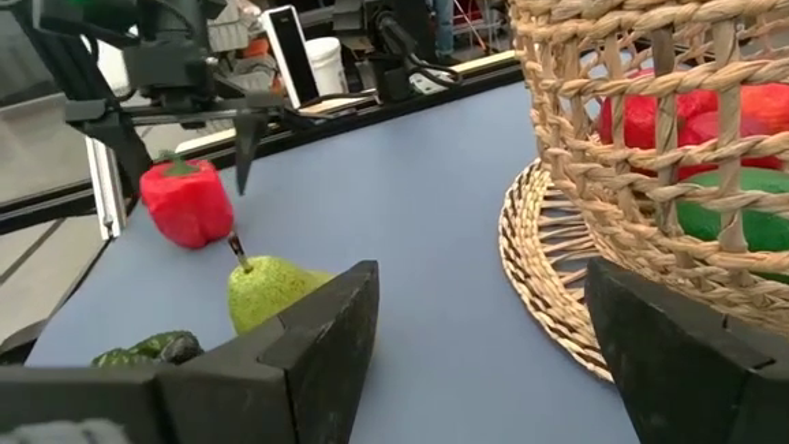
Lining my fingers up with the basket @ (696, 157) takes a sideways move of 0.08 metres right.
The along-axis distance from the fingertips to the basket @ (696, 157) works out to 0.05 metres.
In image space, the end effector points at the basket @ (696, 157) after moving up.
